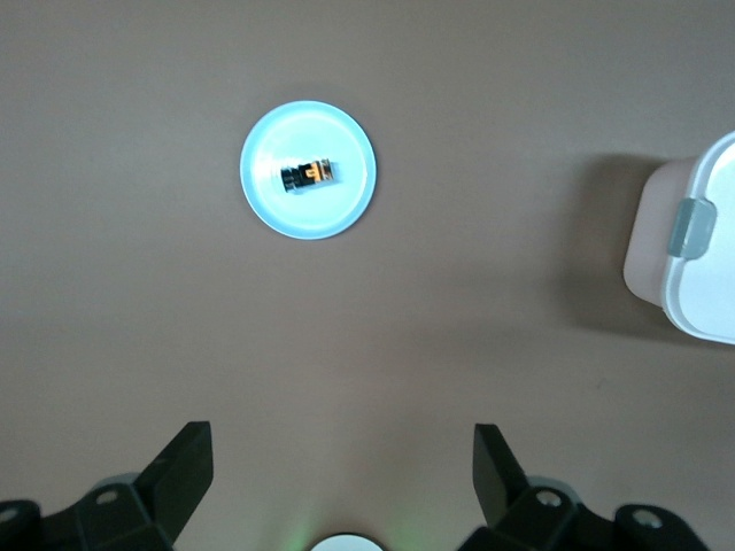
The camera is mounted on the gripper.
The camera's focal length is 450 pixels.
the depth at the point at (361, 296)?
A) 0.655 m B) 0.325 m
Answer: A
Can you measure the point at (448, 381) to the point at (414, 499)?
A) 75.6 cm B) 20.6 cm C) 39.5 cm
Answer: B
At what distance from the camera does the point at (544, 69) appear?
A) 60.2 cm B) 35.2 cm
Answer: A
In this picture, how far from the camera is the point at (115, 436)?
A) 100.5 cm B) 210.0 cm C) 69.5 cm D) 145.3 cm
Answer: C
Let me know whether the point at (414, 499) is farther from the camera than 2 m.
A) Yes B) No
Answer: B
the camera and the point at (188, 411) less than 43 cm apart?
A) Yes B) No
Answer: B
